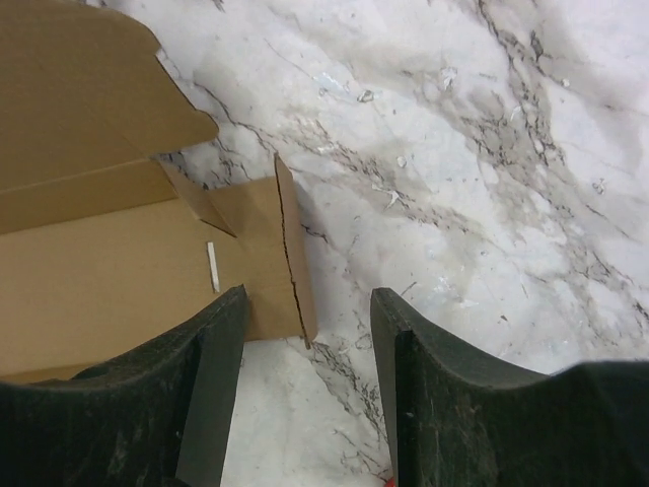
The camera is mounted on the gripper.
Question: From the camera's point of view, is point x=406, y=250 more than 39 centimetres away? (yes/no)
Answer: no

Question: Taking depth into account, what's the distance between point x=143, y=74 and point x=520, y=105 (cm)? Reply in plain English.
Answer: About 18.3 centimetres, straight-line.

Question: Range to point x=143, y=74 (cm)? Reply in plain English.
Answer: Roughly 12.6 centimetres from the viewpoint.

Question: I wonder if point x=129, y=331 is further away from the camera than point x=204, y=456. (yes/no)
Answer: yes

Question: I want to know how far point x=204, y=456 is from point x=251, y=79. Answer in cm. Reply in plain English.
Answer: Close to 20.0 centimetres.

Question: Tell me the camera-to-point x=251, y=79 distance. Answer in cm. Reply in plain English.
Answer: Somewhere near 23.1 centimetres.

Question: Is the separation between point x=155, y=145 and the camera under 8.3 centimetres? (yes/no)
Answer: no

